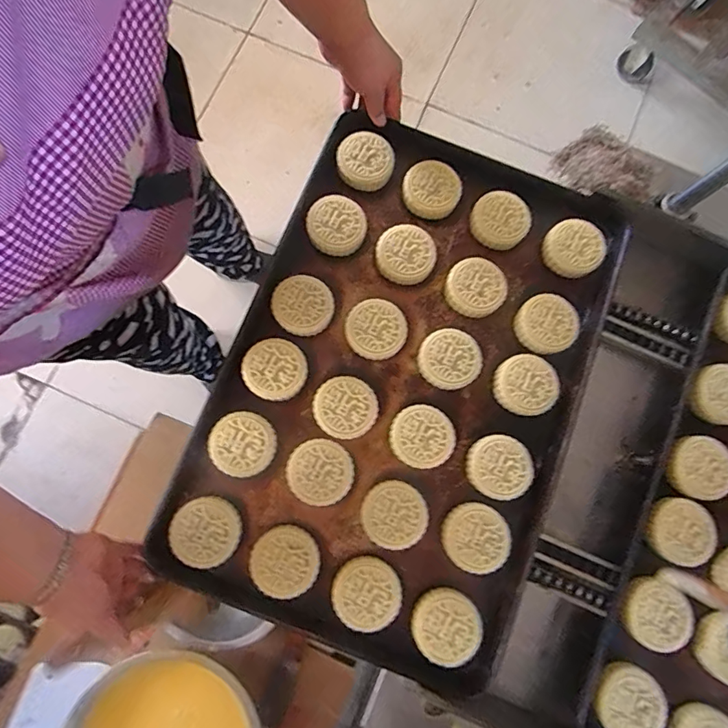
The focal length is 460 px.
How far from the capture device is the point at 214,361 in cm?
112.3

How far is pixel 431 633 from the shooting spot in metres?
0.494

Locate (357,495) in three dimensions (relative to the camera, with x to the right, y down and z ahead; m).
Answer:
(-0.008, 0.150, 0.533)

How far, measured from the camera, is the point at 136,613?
53.2 centimetres

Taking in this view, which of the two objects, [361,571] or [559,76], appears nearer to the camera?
[361,571]

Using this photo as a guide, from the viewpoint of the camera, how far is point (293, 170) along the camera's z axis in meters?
1.347

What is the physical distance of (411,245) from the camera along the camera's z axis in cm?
56.3

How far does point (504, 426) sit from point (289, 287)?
305 mm

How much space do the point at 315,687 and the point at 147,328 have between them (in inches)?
22.02

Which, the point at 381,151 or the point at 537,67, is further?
the point at 537,67

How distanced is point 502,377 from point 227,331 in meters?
0.996

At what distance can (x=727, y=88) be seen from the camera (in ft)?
4.095

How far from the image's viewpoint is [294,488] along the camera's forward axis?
51.0 cm

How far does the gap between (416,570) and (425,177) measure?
0.471 meters

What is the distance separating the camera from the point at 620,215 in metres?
0.587

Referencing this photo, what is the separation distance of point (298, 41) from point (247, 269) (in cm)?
79.3

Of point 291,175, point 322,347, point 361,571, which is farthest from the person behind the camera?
point 291,175

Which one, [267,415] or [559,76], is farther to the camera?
[559,76]

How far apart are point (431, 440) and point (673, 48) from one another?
56.97 inches

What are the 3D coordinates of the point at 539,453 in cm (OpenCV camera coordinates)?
(20.6, 10.5, 54.6)

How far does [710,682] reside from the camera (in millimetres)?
546

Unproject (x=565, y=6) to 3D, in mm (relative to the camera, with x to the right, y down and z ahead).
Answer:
(667, -1183, 1537)

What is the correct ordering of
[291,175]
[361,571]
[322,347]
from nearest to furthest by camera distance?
1. [361,571]
2. [322,347]
3. [291,175]
